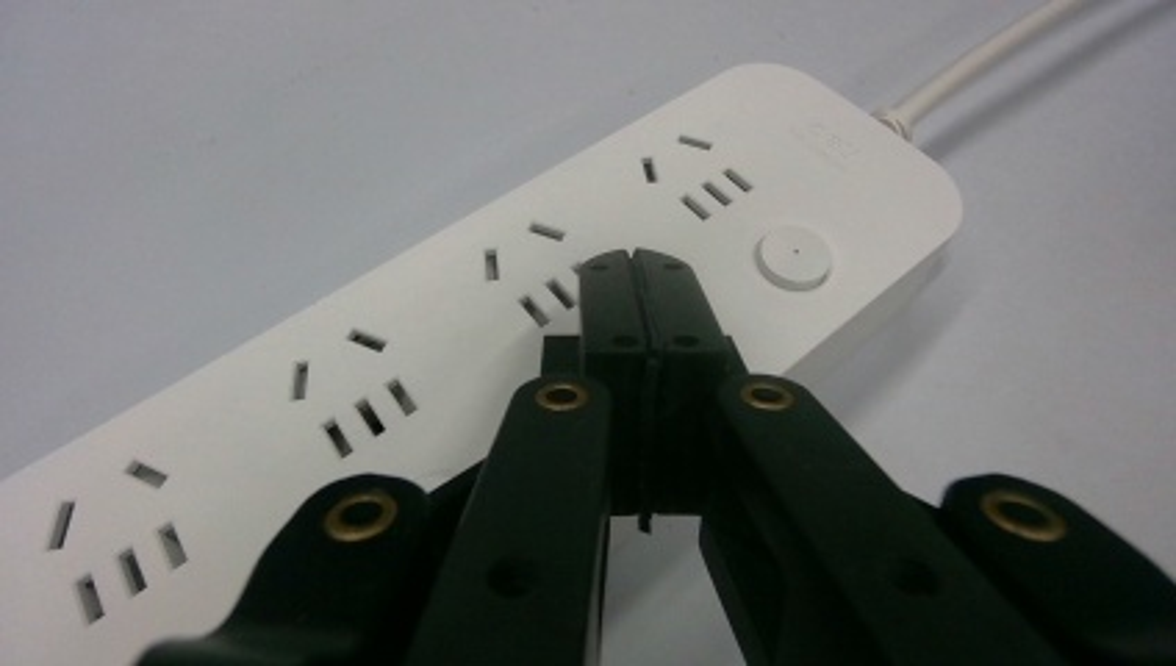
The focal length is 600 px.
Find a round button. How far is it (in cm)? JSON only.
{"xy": [794, 259], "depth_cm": 12.0}
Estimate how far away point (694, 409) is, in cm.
8.4
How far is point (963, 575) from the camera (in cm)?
5.1
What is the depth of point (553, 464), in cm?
6.6
